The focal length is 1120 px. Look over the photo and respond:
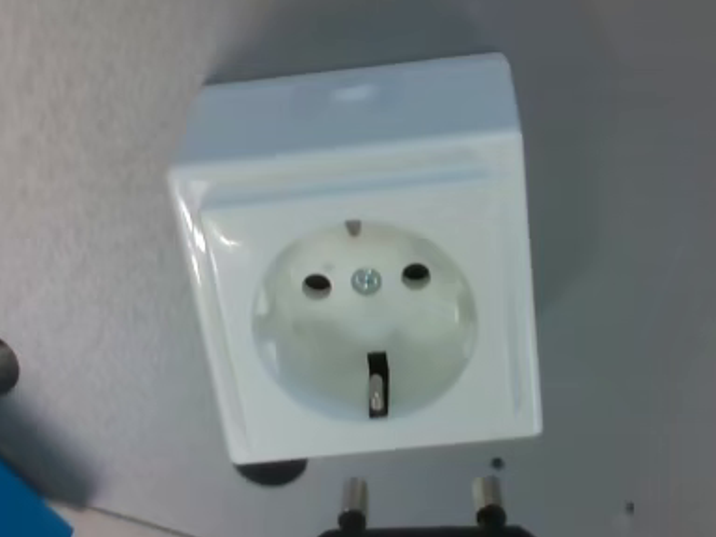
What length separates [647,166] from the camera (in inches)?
9.28

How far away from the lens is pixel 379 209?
189 mm

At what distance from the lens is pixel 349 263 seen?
0.211 metres

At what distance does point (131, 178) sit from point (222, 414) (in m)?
0.059

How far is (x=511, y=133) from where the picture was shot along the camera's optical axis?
0.187 m

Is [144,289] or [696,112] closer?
[696,112]

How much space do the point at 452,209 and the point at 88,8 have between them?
8.7 cm

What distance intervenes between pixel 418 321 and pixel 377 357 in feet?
0.036

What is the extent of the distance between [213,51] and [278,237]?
5.5cm

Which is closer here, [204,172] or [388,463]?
[204,172]

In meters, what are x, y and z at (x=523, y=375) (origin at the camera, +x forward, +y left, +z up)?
(0.204, -0.029, -0.019)

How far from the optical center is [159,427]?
0.269 meters

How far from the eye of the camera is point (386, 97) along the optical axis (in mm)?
209

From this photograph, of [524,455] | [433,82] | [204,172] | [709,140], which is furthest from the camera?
[524,455]

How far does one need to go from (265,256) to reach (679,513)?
0.453 ft

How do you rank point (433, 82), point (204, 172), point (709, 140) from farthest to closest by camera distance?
point (709, 140), point (433, 82), point (204, 172)

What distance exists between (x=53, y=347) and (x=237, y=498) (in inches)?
2.25

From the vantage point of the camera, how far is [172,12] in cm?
22.6

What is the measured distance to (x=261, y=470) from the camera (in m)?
0.273

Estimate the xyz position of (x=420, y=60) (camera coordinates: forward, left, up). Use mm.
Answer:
(228, -12, 41)

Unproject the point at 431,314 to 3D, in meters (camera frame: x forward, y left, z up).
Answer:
(0.213, -0.013, -0.008)

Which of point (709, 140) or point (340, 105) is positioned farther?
point (709, 140)

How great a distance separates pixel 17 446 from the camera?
0.273 meters
